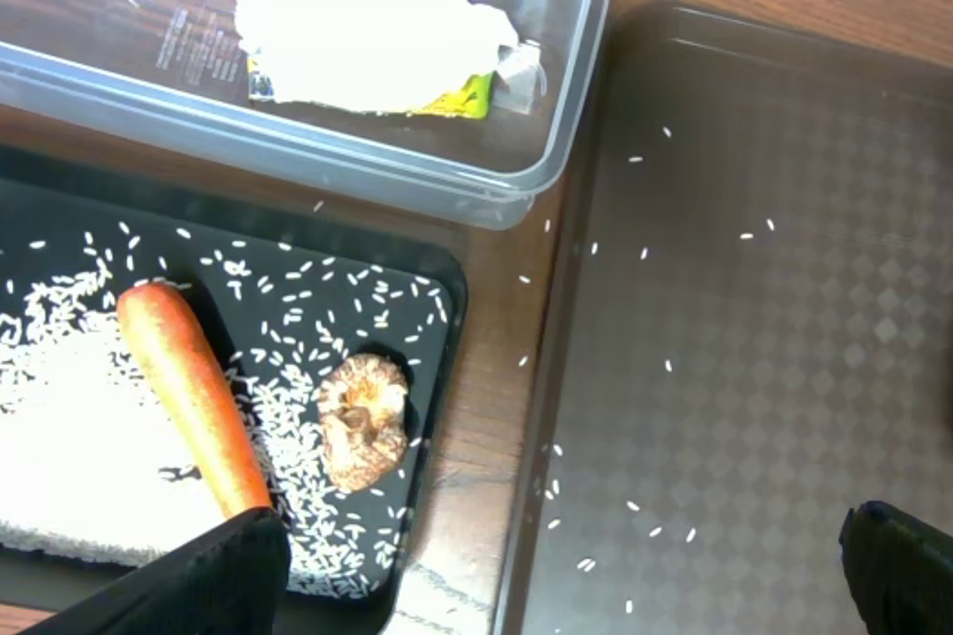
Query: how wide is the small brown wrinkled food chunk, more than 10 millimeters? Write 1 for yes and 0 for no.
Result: 1
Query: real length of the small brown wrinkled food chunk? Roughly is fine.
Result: 62 millimeters.
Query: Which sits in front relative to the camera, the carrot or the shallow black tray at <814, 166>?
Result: The carrot.
